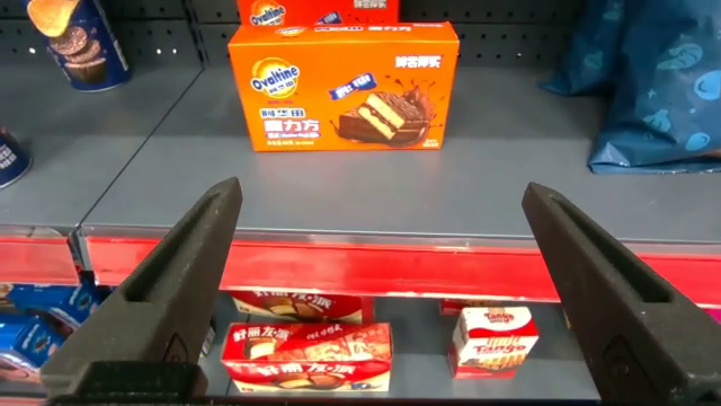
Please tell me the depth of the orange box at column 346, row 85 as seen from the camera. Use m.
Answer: 0.285 metres
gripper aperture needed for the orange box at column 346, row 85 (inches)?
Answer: 3.9 inches
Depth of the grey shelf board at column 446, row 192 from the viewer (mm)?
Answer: 287 millimetres
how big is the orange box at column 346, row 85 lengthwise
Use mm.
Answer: 167 millimetres
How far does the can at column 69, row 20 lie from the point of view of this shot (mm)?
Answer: 373 millimetres
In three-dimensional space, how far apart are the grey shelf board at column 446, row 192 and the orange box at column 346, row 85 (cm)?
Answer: 11.4 centimetres
